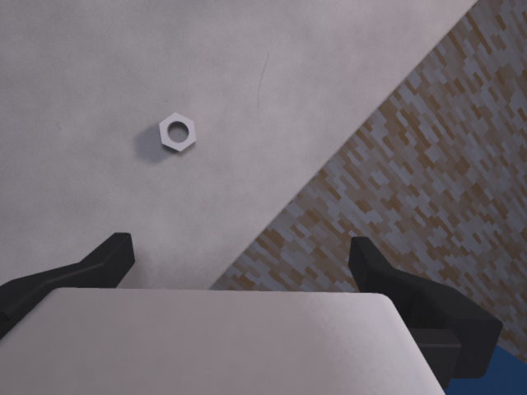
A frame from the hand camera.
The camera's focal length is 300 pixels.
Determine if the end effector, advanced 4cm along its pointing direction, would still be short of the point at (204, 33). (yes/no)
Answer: Yes
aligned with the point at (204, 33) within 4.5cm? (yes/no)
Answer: No
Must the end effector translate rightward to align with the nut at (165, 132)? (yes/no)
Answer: No
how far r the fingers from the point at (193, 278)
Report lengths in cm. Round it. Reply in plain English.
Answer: The point at (193, 278) lies roughly 9cm from the fingertips.
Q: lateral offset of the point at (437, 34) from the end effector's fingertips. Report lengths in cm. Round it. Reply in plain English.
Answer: The left-right offset of the point at (437, 34) with respect to the end effector is 13cm right.
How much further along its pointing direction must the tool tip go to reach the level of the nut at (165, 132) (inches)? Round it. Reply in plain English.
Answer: The along-axis distance from the fingertips to the nut at (165, 132) works out to 2in.
